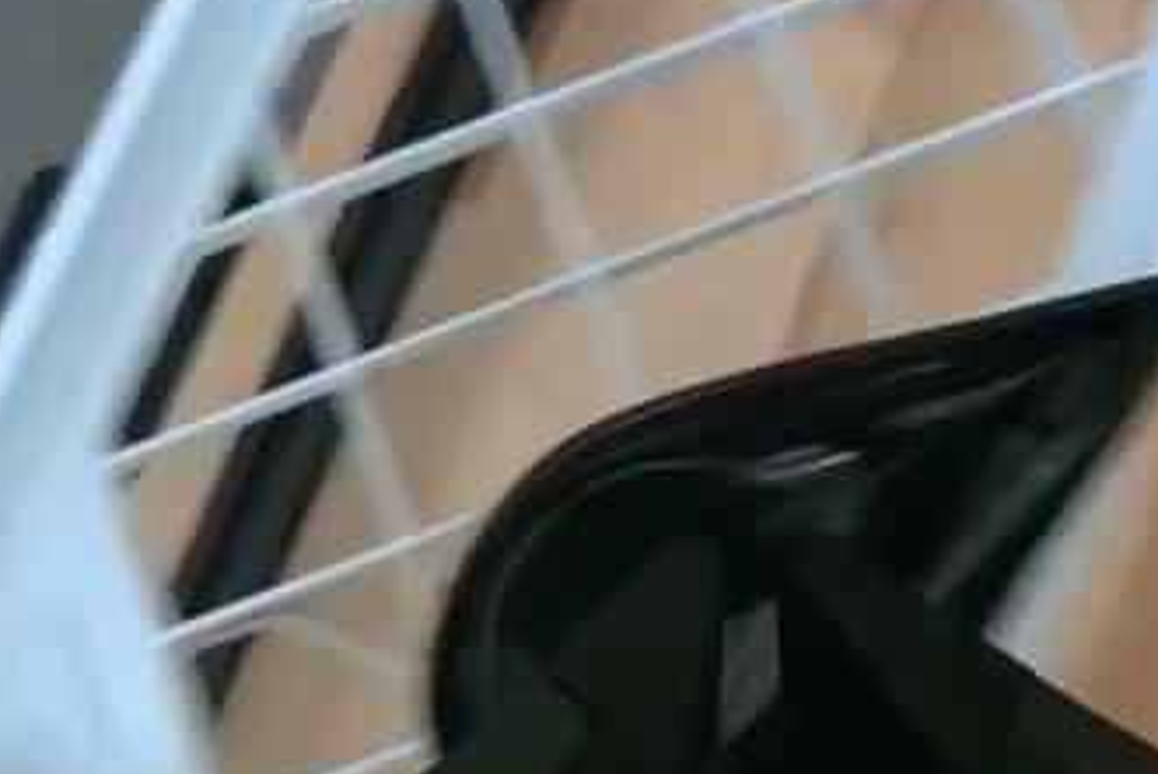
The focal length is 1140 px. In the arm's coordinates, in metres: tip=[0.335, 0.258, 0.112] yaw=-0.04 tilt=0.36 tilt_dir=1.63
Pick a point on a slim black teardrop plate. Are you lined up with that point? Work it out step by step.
Slim black teardrop plate: at (925, 436)
Going straight down, the gripper lands at: (720, 472)
Error right in the image: about 0.017 m
Error up in the image: about 0.016 m
Image right, in the arm's axes = (cos(yaw), sin(yaw)) = (cos(-0.04), sin(-0.04)) = (0.999, -0.040)
Image up, in the arm's axes = (-sin(yaw), cos(yaw)) = (0.040, 0.999)
Move = error right * image right + error up * image up = 0.017 * (0.999, -0.040) + 0.016 * (0.040, 0.999) = (0.018, 0.015) m
Target = tip + move = (0.335, 0.258) + (0.018, 0.015) = (0.353, 0.273) m
Distance to move = sqrt(0.018^2 + 0.015^2) = 0.023 m
Lined up (within 0.02 m)? 0.023 >= 0.02, so no
